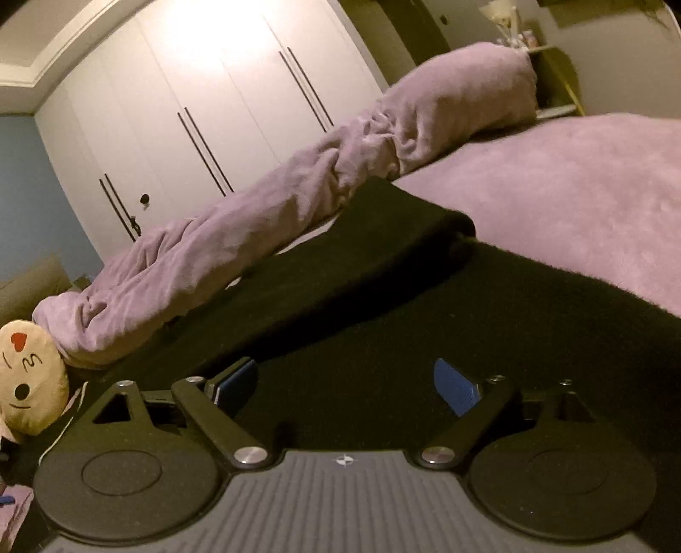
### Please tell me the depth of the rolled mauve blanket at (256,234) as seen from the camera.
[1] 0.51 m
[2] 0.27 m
1

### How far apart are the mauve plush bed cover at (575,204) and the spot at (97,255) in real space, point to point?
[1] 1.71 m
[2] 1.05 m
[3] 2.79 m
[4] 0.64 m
3

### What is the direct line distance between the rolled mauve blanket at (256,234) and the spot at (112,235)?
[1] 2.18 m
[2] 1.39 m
1

